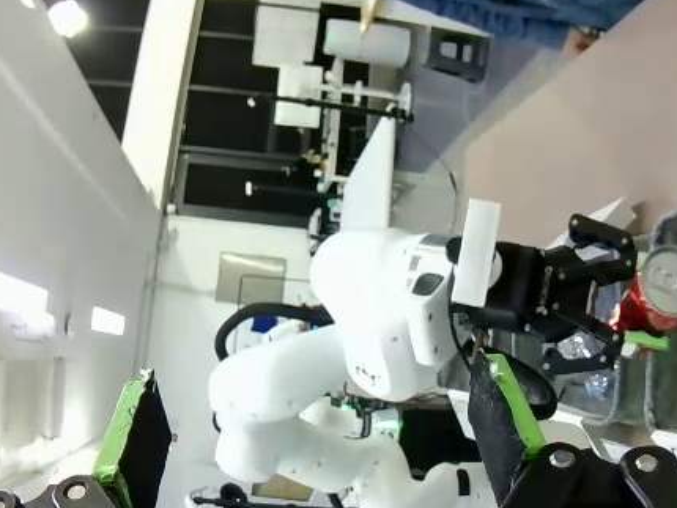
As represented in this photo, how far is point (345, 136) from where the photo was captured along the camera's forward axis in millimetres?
5817

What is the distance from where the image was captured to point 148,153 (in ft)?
18.278

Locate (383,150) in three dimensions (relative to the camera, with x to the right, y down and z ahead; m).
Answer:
(0.186, -0.423, 2.320)

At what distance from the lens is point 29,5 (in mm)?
2392

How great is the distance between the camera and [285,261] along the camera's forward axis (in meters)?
6.063

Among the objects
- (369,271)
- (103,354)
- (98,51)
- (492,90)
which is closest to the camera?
(369,271)

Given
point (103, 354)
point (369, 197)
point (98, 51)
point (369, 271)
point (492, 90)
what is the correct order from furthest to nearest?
1. point (98, 51)
2. point (103, 354)
3. point (492, 90)
4. point (369, 197)
5. point (369, 271)

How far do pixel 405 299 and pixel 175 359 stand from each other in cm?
540.9

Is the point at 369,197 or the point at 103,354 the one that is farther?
the point at 103,354

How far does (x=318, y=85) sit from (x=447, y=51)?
204.8 cm

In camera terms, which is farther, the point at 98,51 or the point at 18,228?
the point at 98,51

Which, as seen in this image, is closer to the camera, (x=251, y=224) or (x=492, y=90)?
(x=492, y=90)

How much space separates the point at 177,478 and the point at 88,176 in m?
3.151

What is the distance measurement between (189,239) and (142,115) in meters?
1.421

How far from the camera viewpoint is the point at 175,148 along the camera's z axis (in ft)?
19.728

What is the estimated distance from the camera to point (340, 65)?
534.0 centimetres

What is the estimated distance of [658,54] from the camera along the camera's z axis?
652 millimetres

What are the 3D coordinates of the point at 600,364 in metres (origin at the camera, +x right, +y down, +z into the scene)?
(0.212, 0.088, 0.424)

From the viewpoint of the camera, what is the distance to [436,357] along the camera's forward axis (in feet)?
1.596

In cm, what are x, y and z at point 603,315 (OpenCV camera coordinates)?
(35.4, 8.2, 70.8)

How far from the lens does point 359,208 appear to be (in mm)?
2681

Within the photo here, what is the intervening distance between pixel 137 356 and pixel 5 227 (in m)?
3.028

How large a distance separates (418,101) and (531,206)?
394.5cm
